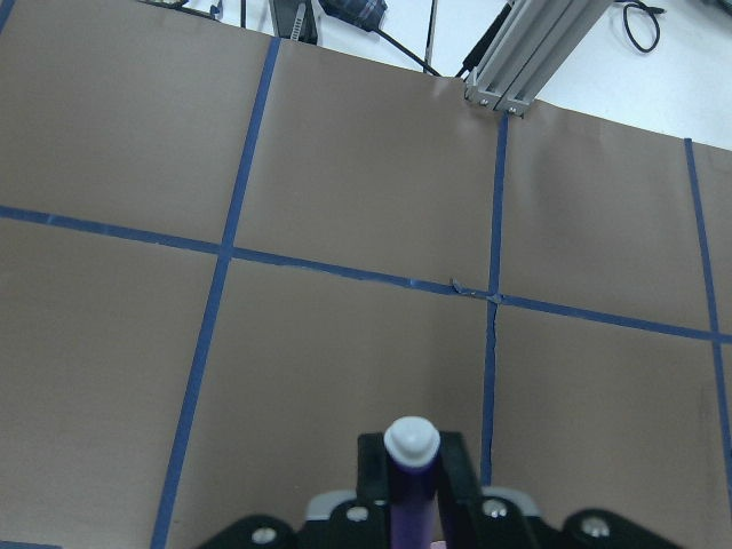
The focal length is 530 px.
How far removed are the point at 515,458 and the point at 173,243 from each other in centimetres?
34.1

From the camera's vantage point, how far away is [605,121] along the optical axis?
1.957ft

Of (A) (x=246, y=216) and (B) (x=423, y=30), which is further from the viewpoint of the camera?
(B) (x=423, y=30)

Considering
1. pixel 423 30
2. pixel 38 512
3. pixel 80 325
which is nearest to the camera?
pixel 38 512

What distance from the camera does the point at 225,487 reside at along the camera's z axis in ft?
1.294

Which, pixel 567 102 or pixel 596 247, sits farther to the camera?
pixel 567 102

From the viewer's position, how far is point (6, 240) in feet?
1.368

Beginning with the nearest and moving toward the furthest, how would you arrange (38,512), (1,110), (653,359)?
1. (38,512)
2. (1,110)
3. (653,359)

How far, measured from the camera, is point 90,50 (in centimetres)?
48.7

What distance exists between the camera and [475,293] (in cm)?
49.2

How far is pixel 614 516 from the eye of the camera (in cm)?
10.6

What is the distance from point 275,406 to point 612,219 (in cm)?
39.1

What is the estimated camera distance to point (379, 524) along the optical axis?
0.350 feet

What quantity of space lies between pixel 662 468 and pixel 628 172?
30.6 cm

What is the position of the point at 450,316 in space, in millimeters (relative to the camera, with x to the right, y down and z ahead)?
(73, 36, 479)

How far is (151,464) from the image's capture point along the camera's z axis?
38.9 cm

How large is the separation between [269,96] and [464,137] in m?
0.201

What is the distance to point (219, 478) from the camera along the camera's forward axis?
396 mm

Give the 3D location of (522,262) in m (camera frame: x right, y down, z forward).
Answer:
(0.148, -0.014, 0.514)

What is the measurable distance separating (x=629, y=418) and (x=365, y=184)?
0.325 metres

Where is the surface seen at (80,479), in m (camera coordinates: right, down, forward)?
(-0.205, 0.144, 0.376)

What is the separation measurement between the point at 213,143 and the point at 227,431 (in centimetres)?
25.4

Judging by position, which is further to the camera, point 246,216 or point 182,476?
point 246,216
